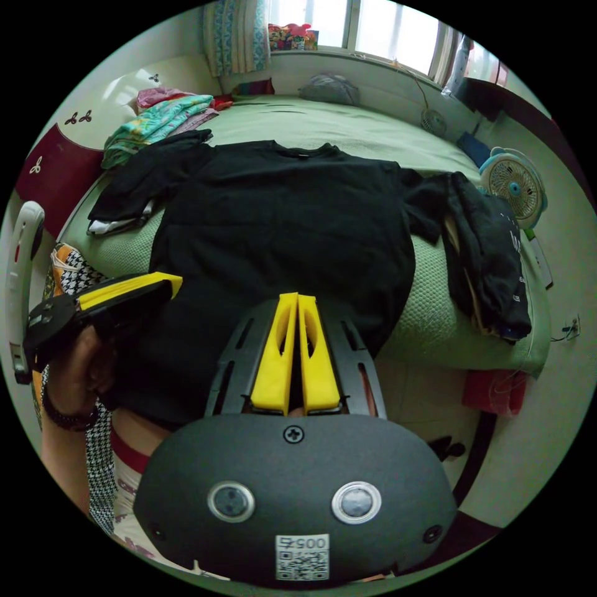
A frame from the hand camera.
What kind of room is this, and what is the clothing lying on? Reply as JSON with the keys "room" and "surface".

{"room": "bedroom", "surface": "bed"}

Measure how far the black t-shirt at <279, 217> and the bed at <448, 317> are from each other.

33.6 centimetres

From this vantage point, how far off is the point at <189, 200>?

29.4 centimetres

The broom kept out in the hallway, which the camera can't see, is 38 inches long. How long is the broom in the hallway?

The broom in the hallway is 38 inches long.

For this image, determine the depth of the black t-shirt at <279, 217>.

27.3 centimetres

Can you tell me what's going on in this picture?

A person with hand-held grippers that have yellow tips is at a bed where a black t-shirt is spread out among other clothes, with windows and a small fan in the background.

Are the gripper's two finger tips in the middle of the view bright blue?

No, they're yellow.

